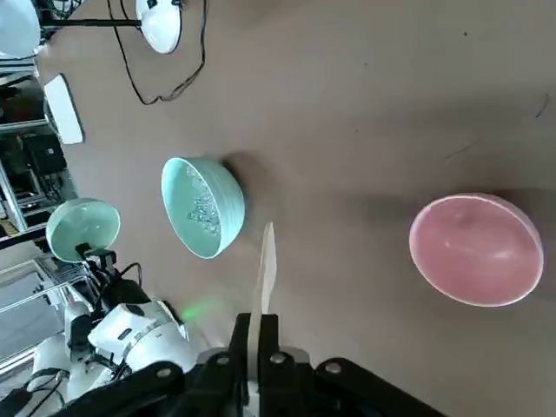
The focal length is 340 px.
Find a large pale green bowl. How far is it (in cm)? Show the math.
Pixel: (180, 195)
Endpoints: (203, 158), (203, 258)
Size in the image = 258 - 158 = 100 px
Actual size ≈ 19.4 cm
Distance from the camera = focal length × actual size / size in the image = 340 × 19.4 / 100 = 66.0 cm
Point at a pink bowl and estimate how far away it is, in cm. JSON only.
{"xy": [475, 247], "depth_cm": 36.8}
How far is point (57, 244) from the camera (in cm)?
56.2
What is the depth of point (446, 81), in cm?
34.7
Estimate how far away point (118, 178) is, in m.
1.126
